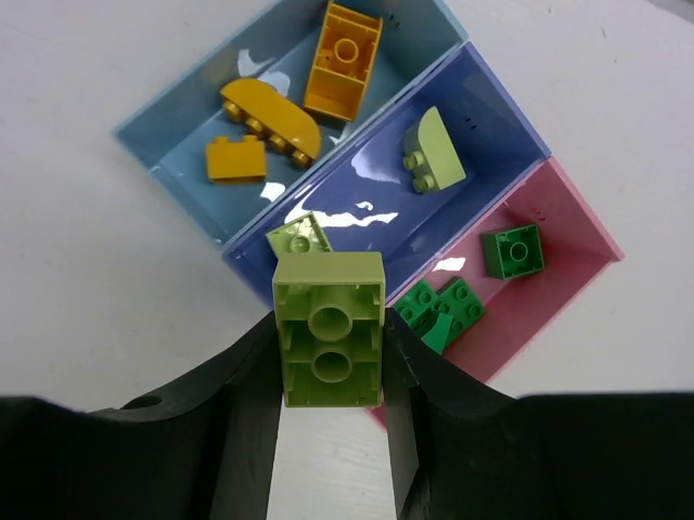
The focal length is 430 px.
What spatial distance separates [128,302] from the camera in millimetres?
268

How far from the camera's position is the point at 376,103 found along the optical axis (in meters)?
0.28

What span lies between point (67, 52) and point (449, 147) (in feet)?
0.77

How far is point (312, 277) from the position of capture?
127mm

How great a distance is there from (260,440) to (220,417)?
3.3 cm

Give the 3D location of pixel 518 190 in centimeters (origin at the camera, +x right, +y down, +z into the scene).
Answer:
(10.7, -4.6, 27.0)

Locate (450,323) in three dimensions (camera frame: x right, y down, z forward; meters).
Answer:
(0.064, 0.038, 0.271)

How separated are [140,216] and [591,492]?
11.10 inches

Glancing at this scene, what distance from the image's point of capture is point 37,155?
253 millimetres

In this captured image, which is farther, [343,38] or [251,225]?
[343,38]

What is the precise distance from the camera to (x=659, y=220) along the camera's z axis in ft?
1.08

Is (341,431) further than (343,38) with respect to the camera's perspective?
Yes

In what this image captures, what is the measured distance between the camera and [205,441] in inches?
2.49

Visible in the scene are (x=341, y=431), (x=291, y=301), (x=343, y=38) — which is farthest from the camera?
(x=341, y=431)

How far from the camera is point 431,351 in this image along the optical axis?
102 millimetres

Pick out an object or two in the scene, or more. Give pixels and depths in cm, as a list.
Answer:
- dark green square [512, 252]: 29.4 cm
- dark blue bin [483, 114]: 24.5 cm
- pink bin [564, 211]: 25.0 cm
- light blue bin [164, 146]: 25.0 cm
- lime brick [328, 298]: 12.8 cm

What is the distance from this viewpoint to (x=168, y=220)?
0.27 m

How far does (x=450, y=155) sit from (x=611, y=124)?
150 millimetres
